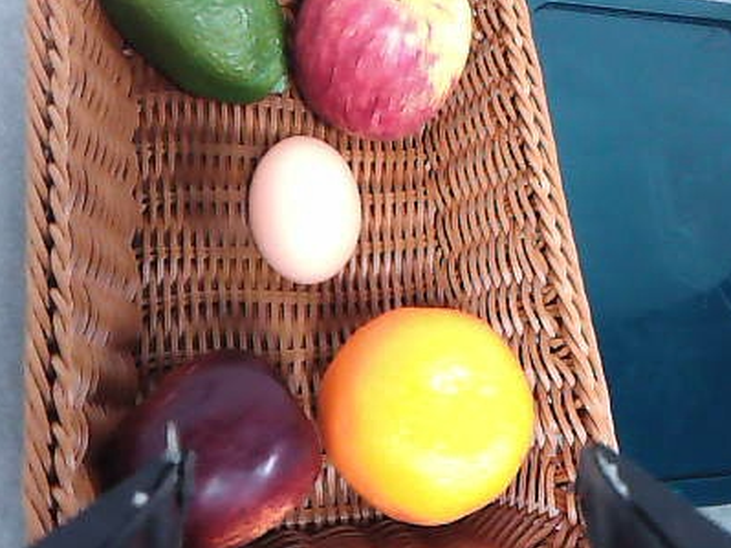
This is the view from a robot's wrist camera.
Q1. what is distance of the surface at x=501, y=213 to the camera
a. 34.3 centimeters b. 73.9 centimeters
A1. a

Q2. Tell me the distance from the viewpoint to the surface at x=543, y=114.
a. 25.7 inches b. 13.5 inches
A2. b

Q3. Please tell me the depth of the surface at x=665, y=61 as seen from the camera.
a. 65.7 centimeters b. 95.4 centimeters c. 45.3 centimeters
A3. c

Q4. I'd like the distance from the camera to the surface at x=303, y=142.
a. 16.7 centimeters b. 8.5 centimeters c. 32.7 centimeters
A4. c

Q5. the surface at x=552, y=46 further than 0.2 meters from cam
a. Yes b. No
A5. a

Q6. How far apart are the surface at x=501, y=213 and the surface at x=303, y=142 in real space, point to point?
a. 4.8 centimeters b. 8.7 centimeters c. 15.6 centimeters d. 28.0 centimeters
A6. b

